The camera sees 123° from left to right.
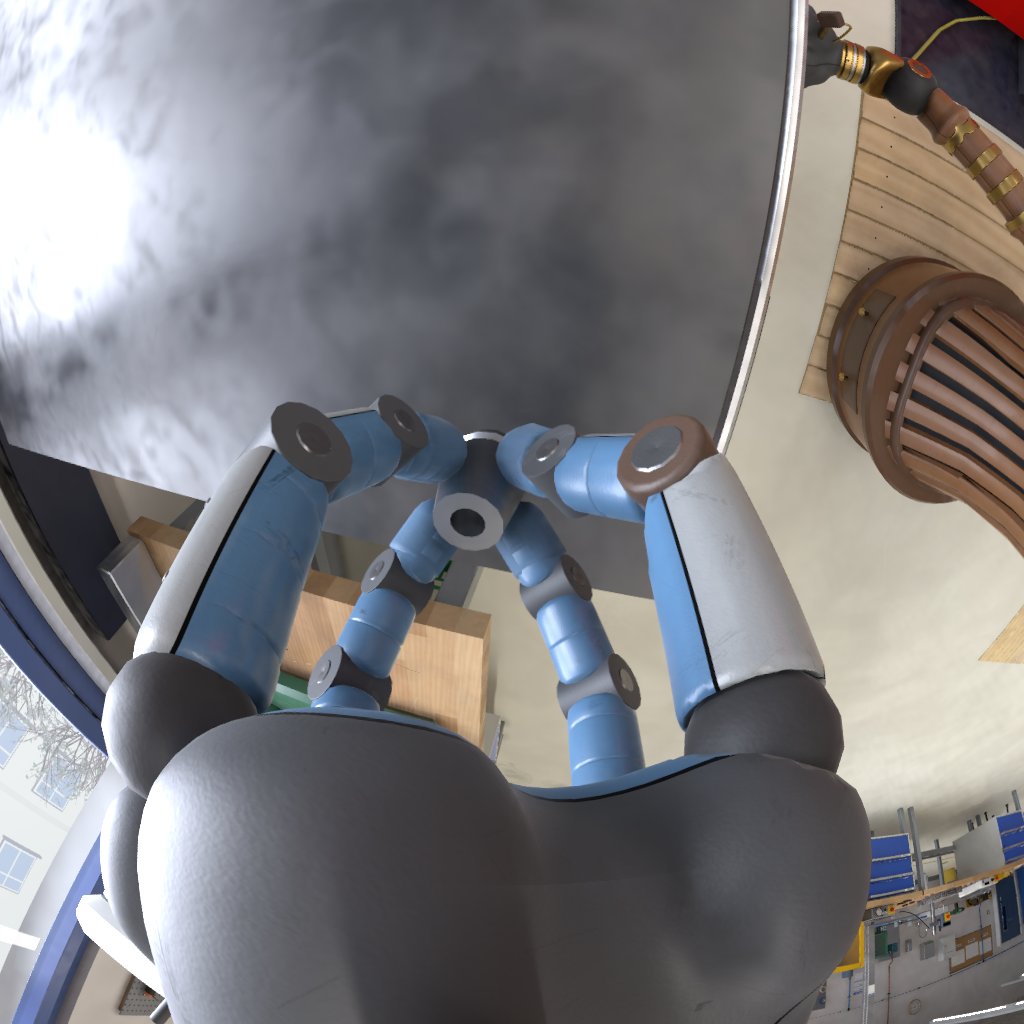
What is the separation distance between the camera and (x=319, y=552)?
1.38 m

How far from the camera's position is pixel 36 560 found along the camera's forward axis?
500mm

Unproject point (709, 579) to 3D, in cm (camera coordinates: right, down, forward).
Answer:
(3.0, 1.0, 6.7)

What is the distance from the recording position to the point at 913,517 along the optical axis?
119.9 cm

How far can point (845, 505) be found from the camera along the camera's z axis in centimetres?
125.0

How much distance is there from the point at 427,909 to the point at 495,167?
8.06 inches

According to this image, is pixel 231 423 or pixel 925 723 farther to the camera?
pixel 925 723

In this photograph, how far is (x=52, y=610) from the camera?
541 millimetres

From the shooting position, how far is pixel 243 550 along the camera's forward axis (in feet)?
0.21

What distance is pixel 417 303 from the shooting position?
0.19 metres

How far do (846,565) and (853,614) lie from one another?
0.28 metres

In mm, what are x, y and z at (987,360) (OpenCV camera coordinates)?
(948, -302, 570)

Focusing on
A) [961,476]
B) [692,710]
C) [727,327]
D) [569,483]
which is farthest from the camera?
[961,476]

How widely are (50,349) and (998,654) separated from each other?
3.18m

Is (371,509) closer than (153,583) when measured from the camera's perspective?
Yes

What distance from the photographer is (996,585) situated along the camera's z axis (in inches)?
48.26

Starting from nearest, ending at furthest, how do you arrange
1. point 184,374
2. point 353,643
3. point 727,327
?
point 353,643
point 727,327
point 184,374

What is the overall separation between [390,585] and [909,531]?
1.77 m

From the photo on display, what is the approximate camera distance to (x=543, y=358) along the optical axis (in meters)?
0.20

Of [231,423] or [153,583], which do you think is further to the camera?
[153,583]

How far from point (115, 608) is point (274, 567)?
1041 millimetres

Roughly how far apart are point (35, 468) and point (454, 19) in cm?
87.6

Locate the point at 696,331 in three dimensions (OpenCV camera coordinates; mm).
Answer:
(75, -73, 174)
